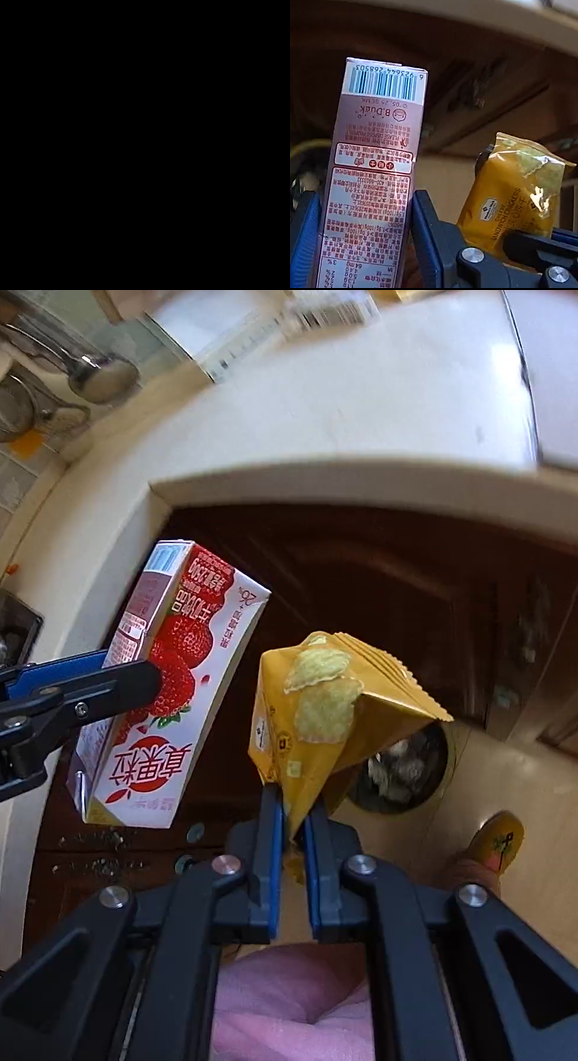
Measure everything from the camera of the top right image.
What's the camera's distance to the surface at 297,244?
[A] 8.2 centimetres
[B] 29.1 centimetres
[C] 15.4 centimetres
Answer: A
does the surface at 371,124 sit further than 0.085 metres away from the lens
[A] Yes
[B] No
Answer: A
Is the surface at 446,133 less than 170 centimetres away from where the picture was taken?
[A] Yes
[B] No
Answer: A
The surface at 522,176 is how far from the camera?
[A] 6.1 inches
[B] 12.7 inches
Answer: A
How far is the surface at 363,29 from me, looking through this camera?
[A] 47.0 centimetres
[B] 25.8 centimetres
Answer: B
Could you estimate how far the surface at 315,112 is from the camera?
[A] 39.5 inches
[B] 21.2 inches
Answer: B
